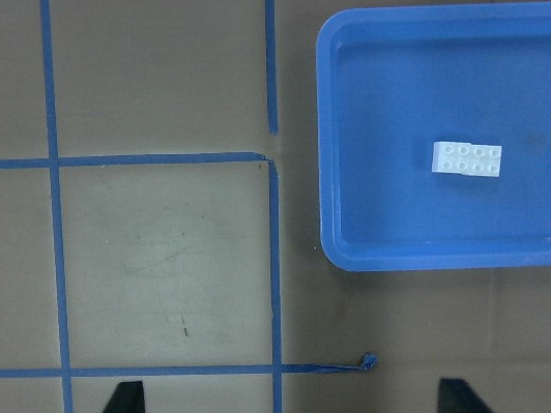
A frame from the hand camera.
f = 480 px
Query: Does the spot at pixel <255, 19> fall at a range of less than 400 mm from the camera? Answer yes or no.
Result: No.
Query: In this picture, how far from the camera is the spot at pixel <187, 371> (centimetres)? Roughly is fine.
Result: 54
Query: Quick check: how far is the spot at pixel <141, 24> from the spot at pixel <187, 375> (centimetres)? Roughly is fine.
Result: 39
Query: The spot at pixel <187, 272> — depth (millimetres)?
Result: 532
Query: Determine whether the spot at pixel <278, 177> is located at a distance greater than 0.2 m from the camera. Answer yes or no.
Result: Yes.
